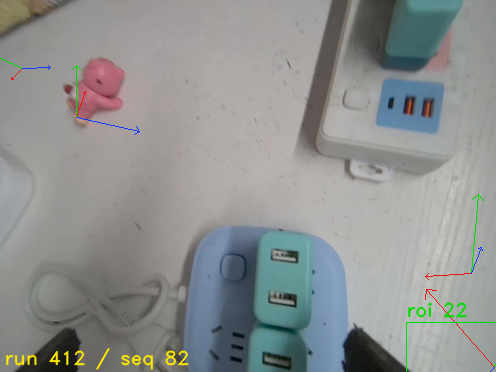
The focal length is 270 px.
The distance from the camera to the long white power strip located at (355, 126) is 179 mm.
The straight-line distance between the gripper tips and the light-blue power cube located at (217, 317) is 85 mm.
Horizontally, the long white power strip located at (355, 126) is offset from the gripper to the right.
